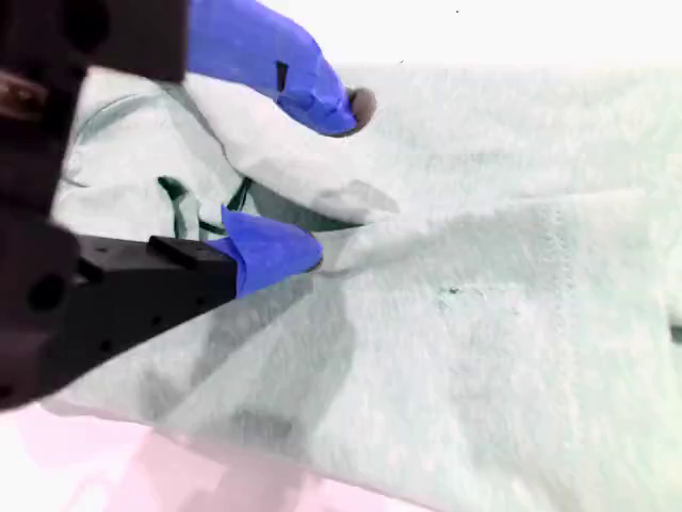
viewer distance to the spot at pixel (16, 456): 19.0 centimeters
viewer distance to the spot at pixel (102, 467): 17.3 centimeters
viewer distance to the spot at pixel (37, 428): 19.2 centimeters
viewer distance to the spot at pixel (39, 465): 18.4 centimeters
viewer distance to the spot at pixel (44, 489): 17.8 centimeters
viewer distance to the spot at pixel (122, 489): 16.6 centimeters
